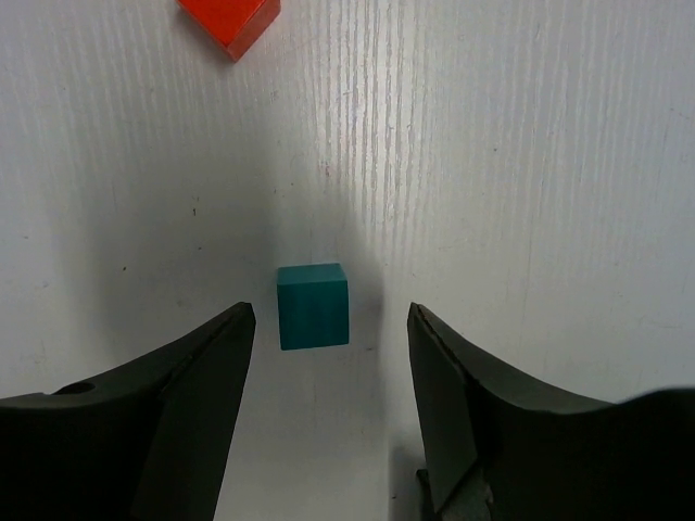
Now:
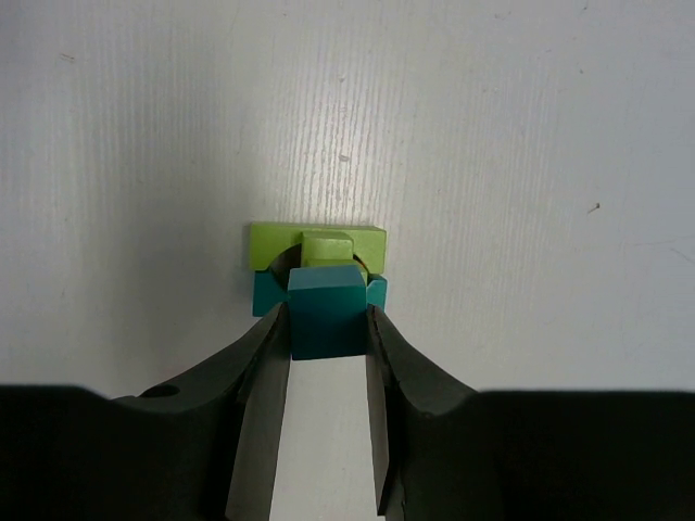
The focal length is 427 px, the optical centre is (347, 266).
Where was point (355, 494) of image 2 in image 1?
[512, 199]
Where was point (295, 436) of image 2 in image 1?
[410, 81]
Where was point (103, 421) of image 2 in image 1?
on the gripper
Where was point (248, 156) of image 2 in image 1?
out of view
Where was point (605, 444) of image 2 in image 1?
on the gripper
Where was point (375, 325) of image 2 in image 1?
on the gripper
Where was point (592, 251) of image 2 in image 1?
out of view
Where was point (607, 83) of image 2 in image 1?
out of view
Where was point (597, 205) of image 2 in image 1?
out of view
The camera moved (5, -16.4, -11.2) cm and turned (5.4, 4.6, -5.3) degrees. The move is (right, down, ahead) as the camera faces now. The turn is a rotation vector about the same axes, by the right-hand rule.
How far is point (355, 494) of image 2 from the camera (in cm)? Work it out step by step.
Match in image 1: (512, 199)
Lens distortion: small
Corrected for the turn = (512, 199) rotated by (-5.4, -4.6, 5.3) degrees = (476, 254)
Shift in y = 254 - 494 = -240 px
Pixels from centre = 254 - 266 = -12 px
Depth = (focal length · move down - pixels from centre · move ahead) / shift = (427 · (-16.4) - (-12) · (-11.2)) / (-240) = (-7002.8 - 134.4) / (-240) = -7137.2 / (-240) = 29.7 cm
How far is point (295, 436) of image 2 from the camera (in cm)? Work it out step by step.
Match in image 1: (410, 81)
Lens distortion: small
Corrected for the turn = (410, 81) rotated by (-5.4, -4.6, 5.3) degrees = (388, 133)
Shift in y = 133 - 436 = -303 px
Pixels from centre = 133 - 266 = -133 px
Depth = (focal length · move down - pixels from centre · move ahead) / shift = (427 · (-16.4) - (-133) · (-11.2)) / (-303) = (-7002.8 - 1489.6) / (-303) = -8492.4 / (-303) = 28.0 cm
